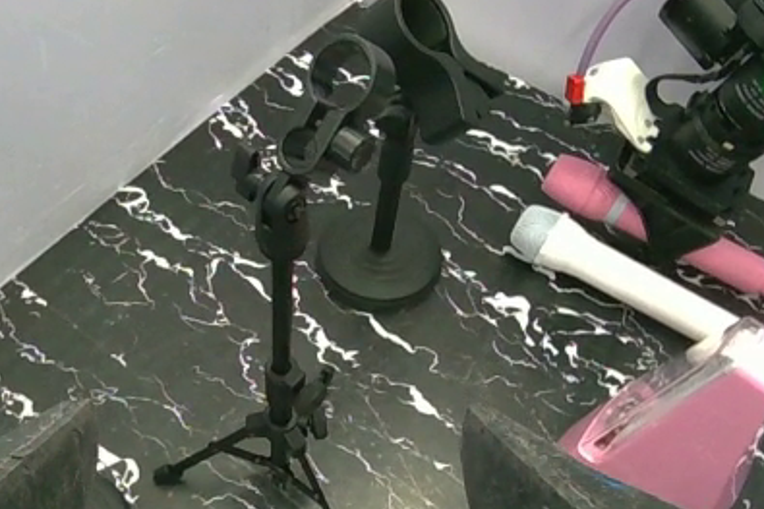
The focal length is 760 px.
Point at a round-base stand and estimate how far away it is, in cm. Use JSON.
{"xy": [364, 279], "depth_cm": 64.6}
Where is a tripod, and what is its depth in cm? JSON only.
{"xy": [291, 420], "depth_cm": 48.3}
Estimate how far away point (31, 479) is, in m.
0.11
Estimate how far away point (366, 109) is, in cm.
28.3
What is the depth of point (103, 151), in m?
0.68
